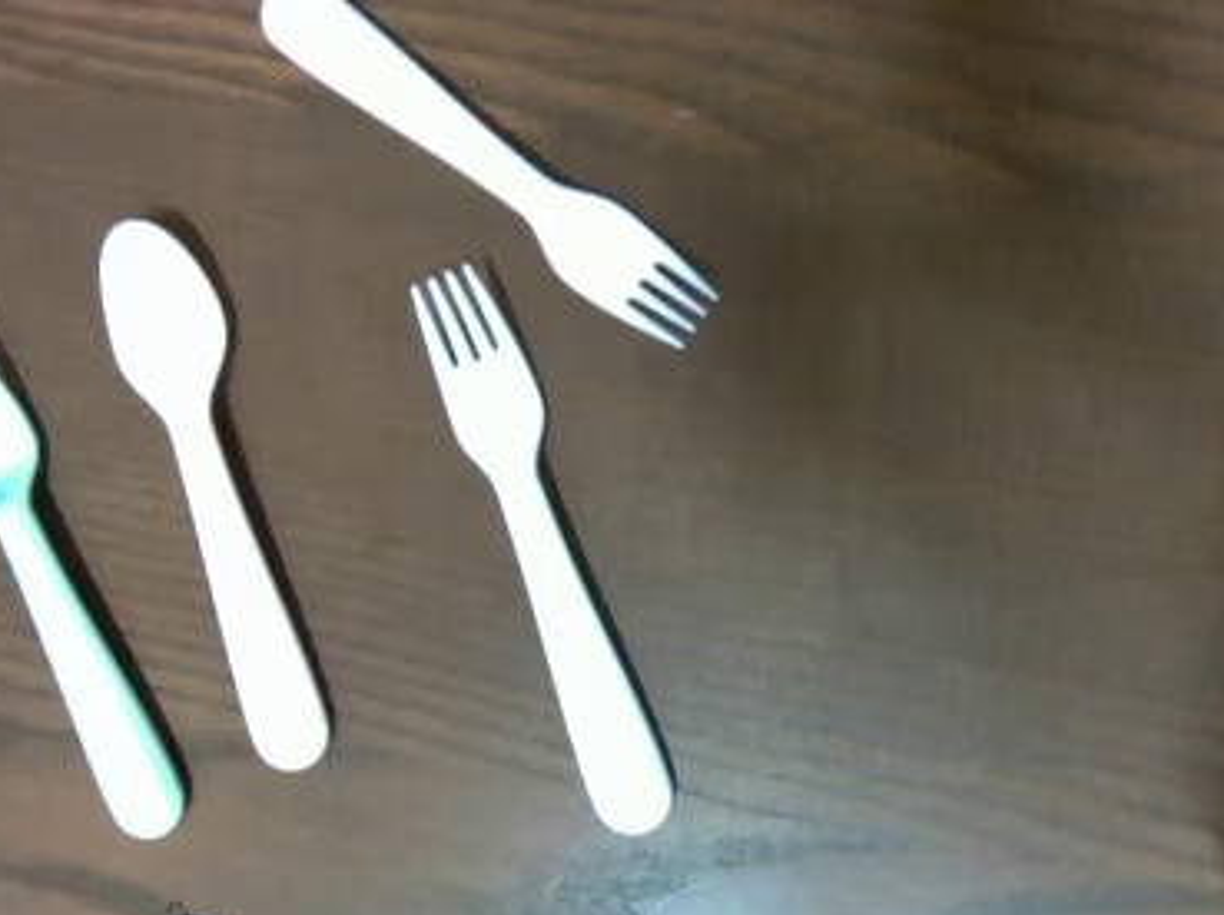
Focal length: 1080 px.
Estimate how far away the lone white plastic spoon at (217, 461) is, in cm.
31.2
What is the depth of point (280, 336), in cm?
31.0
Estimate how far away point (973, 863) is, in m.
0.294
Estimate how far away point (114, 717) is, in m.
0.311
